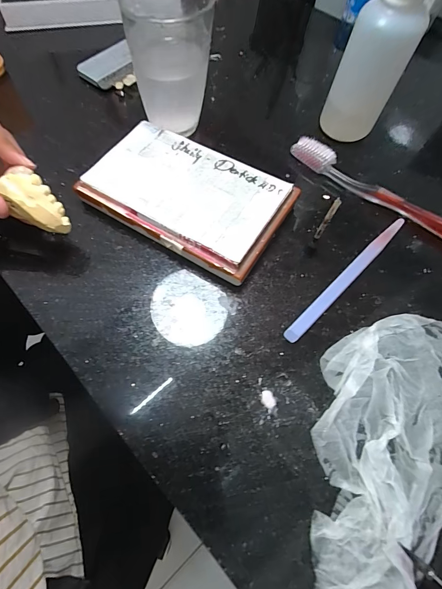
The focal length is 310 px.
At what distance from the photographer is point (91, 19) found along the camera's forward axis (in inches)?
14.43

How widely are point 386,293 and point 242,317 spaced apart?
105 mm

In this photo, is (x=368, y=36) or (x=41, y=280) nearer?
(x=41, y=280)

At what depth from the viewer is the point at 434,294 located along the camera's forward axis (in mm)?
241

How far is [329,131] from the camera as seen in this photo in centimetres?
30.4

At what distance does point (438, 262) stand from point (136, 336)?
0.754 ft

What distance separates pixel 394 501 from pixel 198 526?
0.108m

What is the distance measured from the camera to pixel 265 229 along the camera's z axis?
9.10 inches

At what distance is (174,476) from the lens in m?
0.172

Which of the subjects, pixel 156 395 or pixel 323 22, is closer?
pixel 156 395

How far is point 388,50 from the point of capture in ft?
0.820

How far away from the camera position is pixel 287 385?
0.202m

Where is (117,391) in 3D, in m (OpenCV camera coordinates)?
(-0.067, 0.062, 0.189)

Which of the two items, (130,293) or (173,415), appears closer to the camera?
(173,415)

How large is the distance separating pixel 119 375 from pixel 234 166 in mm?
182

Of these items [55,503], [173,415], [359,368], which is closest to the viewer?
[173,415]

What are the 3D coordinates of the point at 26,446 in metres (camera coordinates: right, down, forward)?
(-0.198, 0.154, 0.290)

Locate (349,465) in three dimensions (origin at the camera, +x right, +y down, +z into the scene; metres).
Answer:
(0.072, 0.098, 0.182)

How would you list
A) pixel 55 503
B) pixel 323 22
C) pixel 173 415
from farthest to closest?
pixel 323 22
pixel 55 503
pixel 173 415

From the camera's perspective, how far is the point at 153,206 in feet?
0.763

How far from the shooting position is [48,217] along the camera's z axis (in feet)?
0.655

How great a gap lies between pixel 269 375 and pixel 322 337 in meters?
0.046

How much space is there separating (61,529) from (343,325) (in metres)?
0.333
